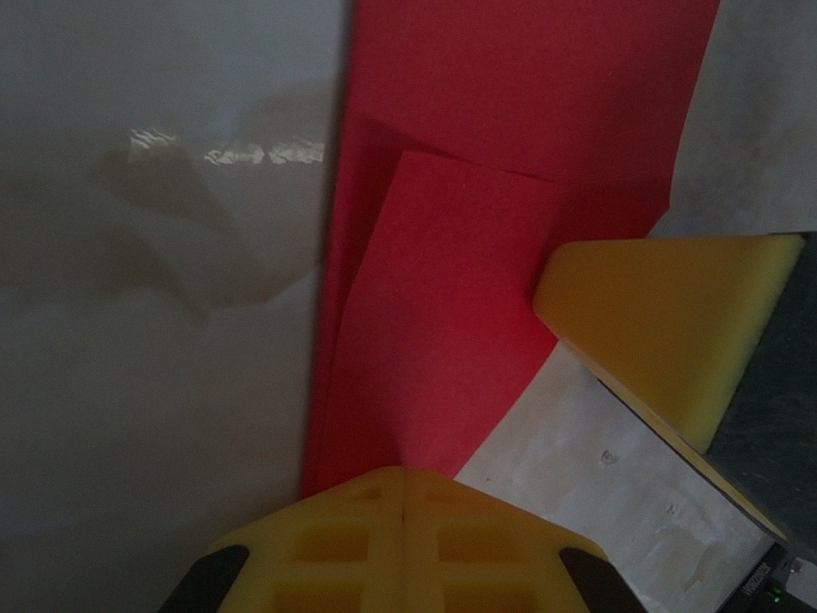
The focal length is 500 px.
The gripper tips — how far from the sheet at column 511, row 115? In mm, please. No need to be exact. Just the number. 70
